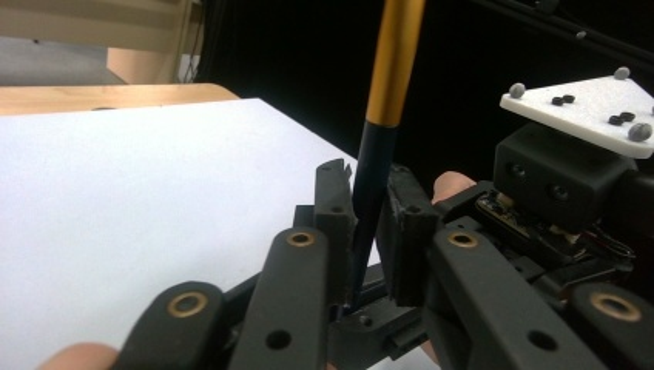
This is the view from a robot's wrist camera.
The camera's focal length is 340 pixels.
<question>Checking: how far is the surface at (500, 235) from my camera right now? Use mm.</question>
<answer>150 millimetres</answer>
<question>Checking: how far is the surface at (114, 70) from my camera right now? Use mm.</question>
<answer>1973 millimetres</answer>
<question>Checking: how far is the surface at (246, 59) from my camera right now? Use mm.</question>
<answer>1399 millimetres</answer>
